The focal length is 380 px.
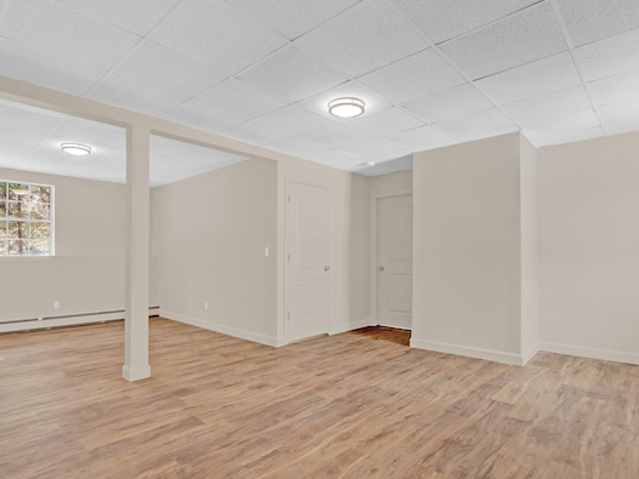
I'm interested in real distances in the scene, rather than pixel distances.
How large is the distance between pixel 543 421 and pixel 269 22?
3336 mm

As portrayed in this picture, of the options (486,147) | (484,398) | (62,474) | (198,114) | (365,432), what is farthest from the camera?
(486,147)

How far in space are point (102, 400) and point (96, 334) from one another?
3.29m

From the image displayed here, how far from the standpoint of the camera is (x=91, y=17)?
7.45 feet

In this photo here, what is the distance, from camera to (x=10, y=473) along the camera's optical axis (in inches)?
82.6

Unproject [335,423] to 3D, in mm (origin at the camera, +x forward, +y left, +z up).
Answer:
(2725, -116, -1345)

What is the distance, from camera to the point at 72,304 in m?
6.67

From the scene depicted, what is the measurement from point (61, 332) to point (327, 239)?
4.53 m

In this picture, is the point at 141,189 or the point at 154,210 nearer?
the point at 141,189

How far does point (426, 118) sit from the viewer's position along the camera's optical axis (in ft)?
12.6

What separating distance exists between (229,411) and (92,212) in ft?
19.1

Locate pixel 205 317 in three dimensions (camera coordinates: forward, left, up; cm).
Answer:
(634, 192, -131)

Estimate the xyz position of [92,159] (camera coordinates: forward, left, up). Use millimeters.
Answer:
(5658, 3372, 1188)

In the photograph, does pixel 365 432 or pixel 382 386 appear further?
pixel 382 386

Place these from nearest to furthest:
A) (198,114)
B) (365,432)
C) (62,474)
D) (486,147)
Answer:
(62,474) < (365,432) < (198,114) < (486,147)

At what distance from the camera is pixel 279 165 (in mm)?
5171

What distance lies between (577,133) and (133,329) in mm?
5232

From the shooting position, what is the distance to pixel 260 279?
536 cm

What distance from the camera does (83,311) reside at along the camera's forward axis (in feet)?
22.3

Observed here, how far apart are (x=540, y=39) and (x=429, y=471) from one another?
2.75 m

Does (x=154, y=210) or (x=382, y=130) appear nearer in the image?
(x=382, y=130)

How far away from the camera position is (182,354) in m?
4.64

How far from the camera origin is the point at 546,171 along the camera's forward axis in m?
4.78
